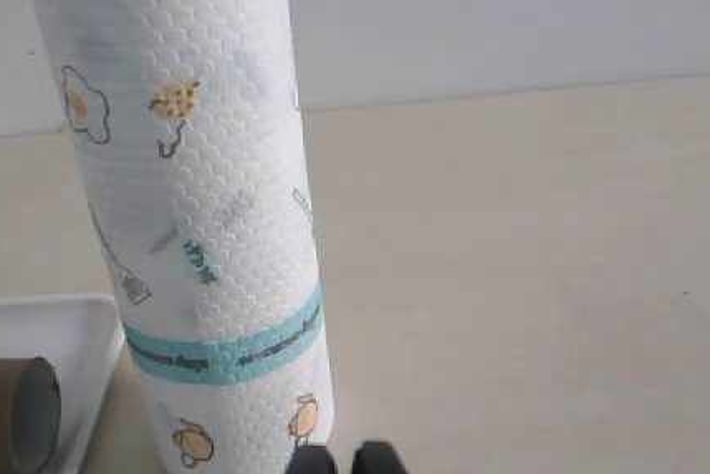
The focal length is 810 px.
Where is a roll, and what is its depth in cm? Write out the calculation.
Pixel: (196, 201)
Edges: (90, 211), (308, 187)
Apparent span = √((308 - 90)² + (211 - 187)²) = 219 px
True span ≈ 7.7 cm
Depth = focal length · true span / apparent span = 810 · 7.7 / 219 = 28.5 cm
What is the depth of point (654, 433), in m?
0.357
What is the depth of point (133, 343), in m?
0.319
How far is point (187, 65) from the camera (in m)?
0.246
